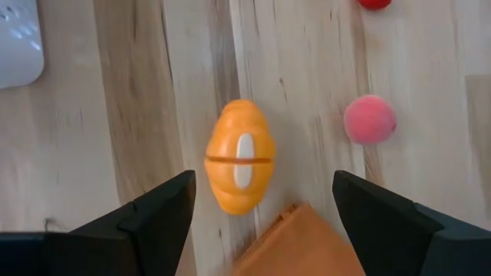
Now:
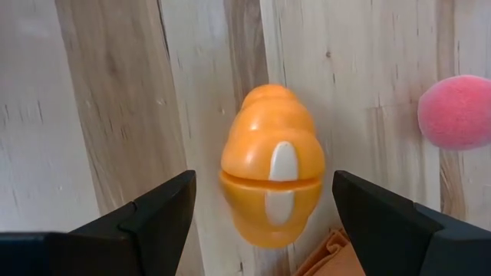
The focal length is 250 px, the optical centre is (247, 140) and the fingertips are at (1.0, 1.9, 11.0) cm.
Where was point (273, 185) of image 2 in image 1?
[238, 162]
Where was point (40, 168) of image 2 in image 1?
[76, 159]
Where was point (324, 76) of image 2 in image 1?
[279, 95]
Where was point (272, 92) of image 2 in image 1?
[241, 104]
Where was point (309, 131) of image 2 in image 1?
[263, 127]
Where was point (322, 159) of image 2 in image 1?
[273, 146]
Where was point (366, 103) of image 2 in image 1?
[308, 113]
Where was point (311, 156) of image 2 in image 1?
[264, 141]
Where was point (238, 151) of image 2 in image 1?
[217, 141]
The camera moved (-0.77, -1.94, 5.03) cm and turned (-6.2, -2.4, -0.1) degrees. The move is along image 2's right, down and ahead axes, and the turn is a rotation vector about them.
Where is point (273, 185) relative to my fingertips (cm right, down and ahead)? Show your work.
Same point in image 1: (238, 162)
Lens distortion: small
With the camera's turn undone = (238, 162) rotated by (6.2, 2.4, 0.1) degrees = (248, 135)
Shift in y = 135 - 185 = -50 px
Pixels from centre = 135 - 140 = -5 px
Depth = (focal length * move down - pixels from centre * move ahead) / shift = (250 * (-1.94) - (-5) * 5.03) / (-50) = (-485 - (-25.15)) / (-50) = -459.85 / (-50) = 9.2 cm
Right of the camera = (x - centre x) * depth / focal length = (273 - 247) * 9.2 / 250 = 1.0 cm
Down from the camera = (y - centre y) * depth / focal length = (185 - 140) * 9.2 / 250 = 1.7 cm
From the fingertips = (right, down, depth) - fingertips = (1.0, 1.7, 9.2) - (1.0, 1.9, 11.0) = (0.0, -0.2, -1.8) cm
Would the fingertips close on that exact spot? yes
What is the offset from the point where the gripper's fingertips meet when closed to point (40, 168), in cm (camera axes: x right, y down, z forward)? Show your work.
Same point in image 1: (76, 159)
Lens distortion: small
With the camera's turn undone = (76, 159) rotated by (6.2, 2.4, 0.1) degrees = (91, 131)
Shift in x = 91 - 40 = 51 px
Pixels from centre = 91 - 247 = -156 px
Depth = (focal length * move right - pixels from centre * move ahead) / shift = (250 * (-0.77) - (-156) * 5.03) / 51 = (-192.5 - (-784.68)) / 51 = 592.18 / 51 = 11.6 cm
Right of the camera: about -9.8 cm
Down from the camera: about 1.3 cm
From the fingertips = (right, down, depth) - fingertips = (-9.8, 1.3, 11.6) - (1.0, 1.9, 11.0) = (-10.8, -0.6, 0.6) cm
Would the fingertips close on that exact spot? no
